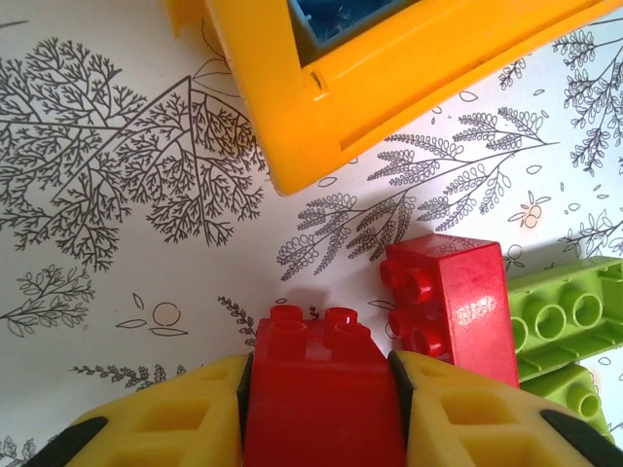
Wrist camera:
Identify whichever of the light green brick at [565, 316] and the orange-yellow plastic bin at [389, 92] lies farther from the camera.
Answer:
The light green brick is further away.
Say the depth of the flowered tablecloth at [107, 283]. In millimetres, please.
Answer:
It's roughly 105 mm from the lens.
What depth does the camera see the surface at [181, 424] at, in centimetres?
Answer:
7.0 cm or so.
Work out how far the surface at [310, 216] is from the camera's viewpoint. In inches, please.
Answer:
It's 4.6 in away.
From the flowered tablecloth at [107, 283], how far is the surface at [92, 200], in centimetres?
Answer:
About 2.3 cm, straight-line.
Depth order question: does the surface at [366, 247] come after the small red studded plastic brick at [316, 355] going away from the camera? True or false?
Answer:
True
